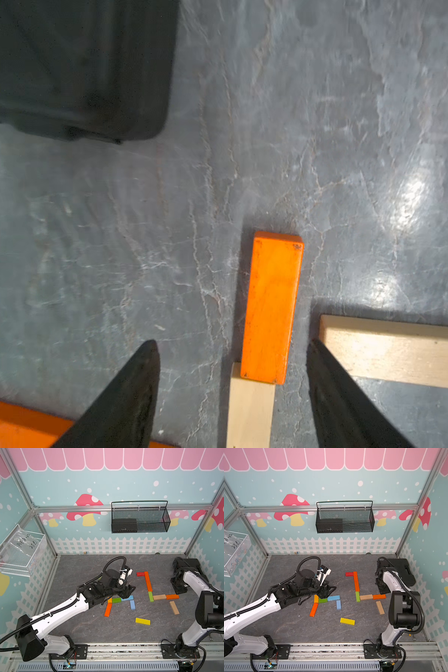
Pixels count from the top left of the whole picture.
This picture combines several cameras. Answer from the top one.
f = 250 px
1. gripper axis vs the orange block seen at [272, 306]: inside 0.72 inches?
no
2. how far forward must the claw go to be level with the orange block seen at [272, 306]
2.0 inches
